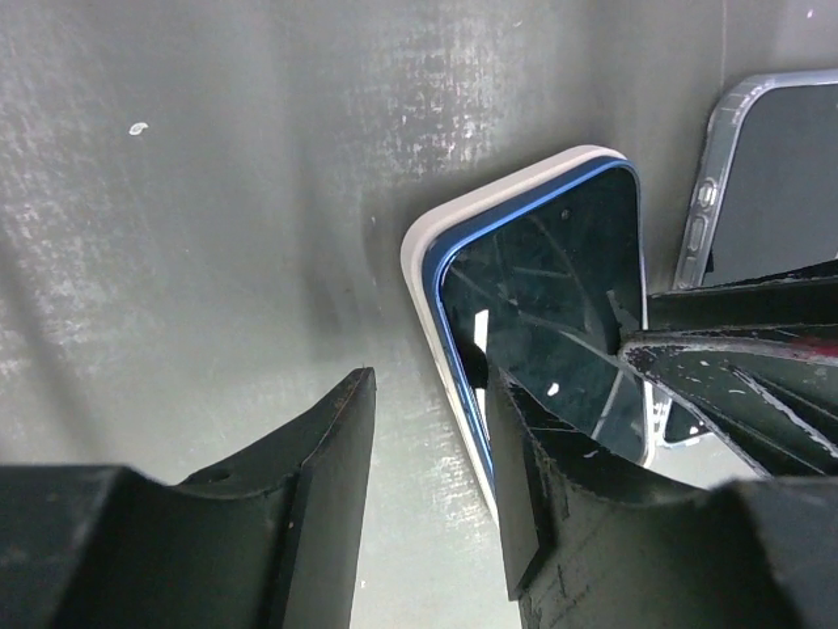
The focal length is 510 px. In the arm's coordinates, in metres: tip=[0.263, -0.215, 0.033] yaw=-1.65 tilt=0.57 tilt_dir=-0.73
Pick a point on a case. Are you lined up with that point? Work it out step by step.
Case: at (707, 197)
Spot straight below the gripper: (407, 350)
Gap right in the image ≈ 0.104 m
Gap up in the image ≈ 0.044 m
Image right, in the arm's axes = (cos(yaw), sin(yaw)) = (cos(-1.65), sin(-1.65)) = (-0.079, -0.997)
Image up, in the arm's axes = (-sin(yaw), cos(yaw)) = (0.997, -0.079)
Move = gap right × image right + gap up × image up = 0.104 × (-0.079, -0.997) + 0.044 × (0.997, -0.079) = (0.036, -0.107) m
Goal = tip + move = (0.263, -0.215) + (0.036, -0.107) = (0.299, -0.322) m
Distance to move = √(0.036² + (-0.107)²) = 0.113 m
Lined up (within 0.02 m)? 0.113 ≥ 0.02, so no
